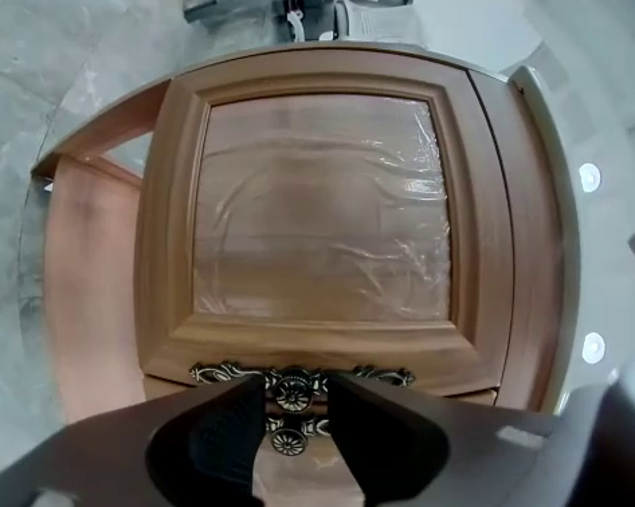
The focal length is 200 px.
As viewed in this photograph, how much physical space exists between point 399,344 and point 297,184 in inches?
4.57

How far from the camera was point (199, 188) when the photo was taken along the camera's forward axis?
0.13 meters

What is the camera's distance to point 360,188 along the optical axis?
0.415ft

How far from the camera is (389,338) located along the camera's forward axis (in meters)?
0.11

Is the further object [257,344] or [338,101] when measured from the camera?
[338,101]

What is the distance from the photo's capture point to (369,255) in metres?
0.12

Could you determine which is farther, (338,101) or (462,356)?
(338,101)

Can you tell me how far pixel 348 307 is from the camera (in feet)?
0.38

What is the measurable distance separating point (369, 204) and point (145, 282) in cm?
16.3

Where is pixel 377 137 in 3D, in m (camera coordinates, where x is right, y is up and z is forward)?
(0.042, 0.081, 0.132)

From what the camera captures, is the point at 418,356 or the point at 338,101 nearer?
the point at 418,356

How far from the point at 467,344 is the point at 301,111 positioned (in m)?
0.20

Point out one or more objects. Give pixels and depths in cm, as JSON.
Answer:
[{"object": "cabinet door", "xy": [318, 197], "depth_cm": 12.5}]

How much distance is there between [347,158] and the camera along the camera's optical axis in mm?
129

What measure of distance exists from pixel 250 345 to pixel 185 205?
0.10m

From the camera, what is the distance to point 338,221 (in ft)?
0.40

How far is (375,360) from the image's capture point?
109 mm

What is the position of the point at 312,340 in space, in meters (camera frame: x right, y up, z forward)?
(-0.002, -0.050, 0.111)
